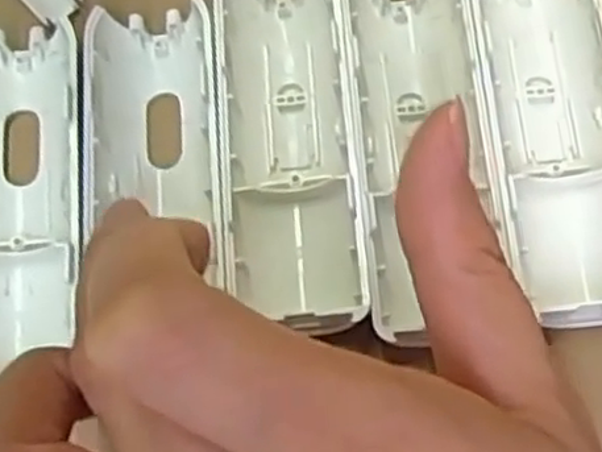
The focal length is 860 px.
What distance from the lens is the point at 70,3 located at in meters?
0.24

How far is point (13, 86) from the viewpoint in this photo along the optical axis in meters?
0.23

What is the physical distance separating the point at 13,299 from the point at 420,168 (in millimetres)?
116

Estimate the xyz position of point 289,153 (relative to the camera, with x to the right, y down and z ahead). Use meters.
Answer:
(-0.003, -0.019, 0.226)

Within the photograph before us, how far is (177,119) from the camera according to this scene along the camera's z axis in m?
0.23

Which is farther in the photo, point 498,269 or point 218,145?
point 218,145

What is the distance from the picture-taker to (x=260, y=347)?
0.400 ft

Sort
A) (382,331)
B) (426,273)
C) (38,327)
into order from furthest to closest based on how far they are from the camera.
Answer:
(38,327) → (382,331) → (426,273)

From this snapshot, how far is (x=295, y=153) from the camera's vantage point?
0.735 feet

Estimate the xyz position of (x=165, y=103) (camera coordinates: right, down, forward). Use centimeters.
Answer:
(-3.6, -3.3, 22.9)

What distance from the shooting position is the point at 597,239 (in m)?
0.21

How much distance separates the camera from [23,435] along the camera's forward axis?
0.438 feet

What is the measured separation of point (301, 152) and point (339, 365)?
0.341 ft

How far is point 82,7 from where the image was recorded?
237mm

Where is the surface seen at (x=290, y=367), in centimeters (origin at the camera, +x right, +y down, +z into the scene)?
(-0.1, 2.0, 12.2)

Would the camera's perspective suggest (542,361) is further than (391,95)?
No

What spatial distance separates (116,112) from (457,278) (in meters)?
0.12

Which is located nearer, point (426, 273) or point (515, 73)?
point (426, 273)

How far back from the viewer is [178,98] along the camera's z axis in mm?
229

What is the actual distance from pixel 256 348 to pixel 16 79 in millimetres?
143

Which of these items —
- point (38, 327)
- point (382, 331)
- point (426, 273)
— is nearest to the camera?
point (426, 273)

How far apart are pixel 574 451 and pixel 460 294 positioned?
0.03m

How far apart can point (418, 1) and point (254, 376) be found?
0.14 meters
